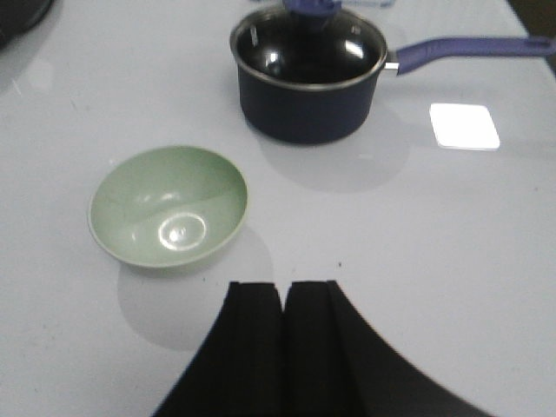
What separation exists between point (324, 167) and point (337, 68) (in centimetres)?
10.5

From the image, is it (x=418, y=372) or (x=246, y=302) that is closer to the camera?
(x=418, y=372)

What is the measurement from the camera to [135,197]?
423 mm

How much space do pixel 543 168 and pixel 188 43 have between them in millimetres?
482

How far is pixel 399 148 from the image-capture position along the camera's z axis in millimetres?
493

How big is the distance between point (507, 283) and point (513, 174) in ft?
0.471

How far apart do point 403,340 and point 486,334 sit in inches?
2.79

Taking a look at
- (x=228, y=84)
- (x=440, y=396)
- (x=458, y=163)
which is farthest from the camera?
(x=228, y=84)

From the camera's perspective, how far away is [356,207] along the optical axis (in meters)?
0.439

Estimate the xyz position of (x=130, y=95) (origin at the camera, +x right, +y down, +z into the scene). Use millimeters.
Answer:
(-182, -130, 542)

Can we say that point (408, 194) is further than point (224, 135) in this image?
No

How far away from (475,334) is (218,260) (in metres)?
0.229

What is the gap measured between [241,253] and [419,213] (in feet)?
0.606

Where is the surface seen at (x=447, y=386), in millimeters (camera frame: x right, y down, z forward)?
(133, 144, 332)

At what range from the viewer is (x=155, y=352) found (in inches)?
13.54

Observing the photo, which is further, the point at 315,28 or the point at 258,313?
the point at 315,28

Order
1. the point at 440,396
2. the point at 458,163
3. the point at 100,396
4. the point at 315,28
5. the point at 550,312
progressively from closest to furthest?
1. the point at 440,396
2. the point at 100,396
3. the point at 550,312
4. the point at 315,28
5. the point at 458,163

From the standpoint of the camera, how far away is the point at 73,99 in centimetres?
53.3

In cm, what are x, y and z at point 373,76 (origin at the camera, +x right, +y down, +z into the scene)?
(10.3, -12.8, 44.8)

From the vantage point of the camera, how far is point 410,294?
38.0cm

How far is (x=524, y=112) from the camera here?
1.766ft

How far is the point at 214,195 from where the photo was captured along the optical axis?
433mm

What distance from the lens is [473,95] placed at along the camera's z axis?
557mm
